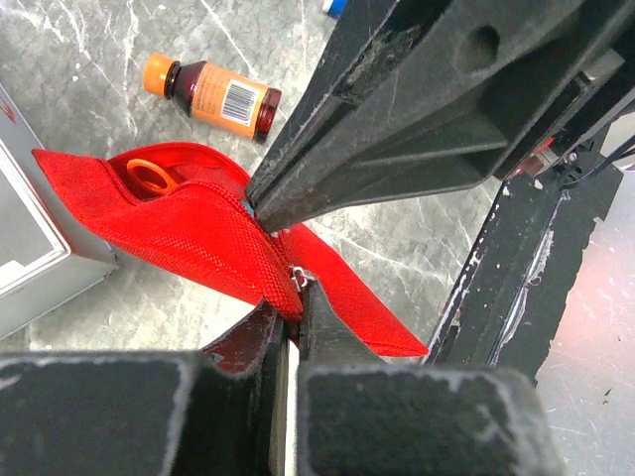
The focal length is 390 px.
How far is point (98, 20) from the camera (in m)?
0.307
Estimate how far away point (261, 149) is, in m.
0.328
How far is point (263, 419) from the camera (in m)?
0.062
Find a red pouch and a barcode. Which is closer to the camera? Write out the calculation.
Red pouch: pixel (194, 232), depth: about 12.5 cm
Barcode: pixel (239, 101), depth: about 28.4 cm
Comparison: 12.5 < 28.4
Closer: red pouch
